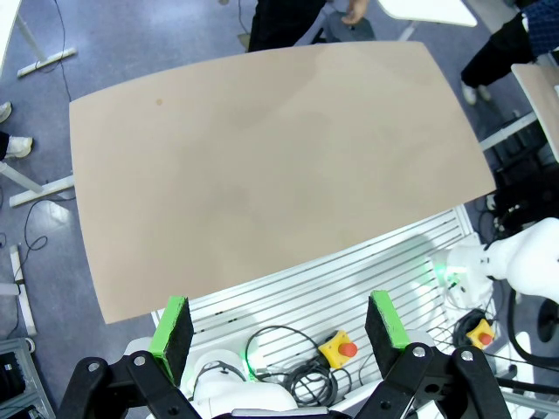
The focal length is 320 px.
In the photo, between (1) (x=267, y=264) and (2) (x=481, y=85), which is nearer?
(1) (x=267, y=264)

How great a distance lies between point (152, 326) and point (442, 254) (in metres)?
1.318

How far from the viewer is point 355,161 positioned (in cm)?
80.5

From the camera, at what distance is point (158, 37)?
180.5cm

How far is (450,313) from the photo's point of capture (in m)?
0.895

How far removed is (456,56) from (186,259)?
2.835m

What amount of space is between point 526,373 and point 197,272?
127.4 centimetres

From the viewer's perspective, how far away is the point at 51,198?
145.2cm

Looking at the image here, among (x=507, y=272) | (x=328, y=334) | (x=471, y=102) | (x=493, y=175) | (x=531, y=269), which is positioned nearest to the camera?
(x=531, y=269)

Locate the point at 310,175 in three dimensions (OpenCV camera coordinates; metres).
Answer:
(0.080, -0.097, 0.774)

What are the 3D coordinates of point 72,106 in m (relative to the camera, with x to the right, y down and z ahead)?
(-0.566, -0.301, 0.709)

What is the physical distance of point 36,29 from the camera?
1673 mm

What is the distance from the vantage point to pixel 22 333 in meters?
1.248

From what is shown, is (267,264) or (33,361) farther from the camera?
(33,361)

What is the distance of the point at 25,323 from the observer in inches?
48.83

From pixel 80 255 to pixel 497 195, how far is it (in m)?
2.615

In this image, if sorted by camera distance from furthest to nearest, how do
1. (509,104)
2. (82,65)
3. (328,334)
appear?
(509,104)
(82,65)
(328,334)

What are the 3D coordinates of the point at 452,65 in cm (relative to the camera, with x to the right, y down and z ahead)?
(148.7, -127.6, 221.1)

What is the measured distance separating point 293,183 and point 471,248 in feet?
1.963

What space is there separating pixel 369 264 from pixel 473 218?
4.905ft

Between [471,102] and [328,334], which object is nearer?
[328,334]

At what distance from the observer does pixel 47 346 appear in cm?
126.9

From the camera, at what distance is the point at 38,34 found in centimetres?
166.7
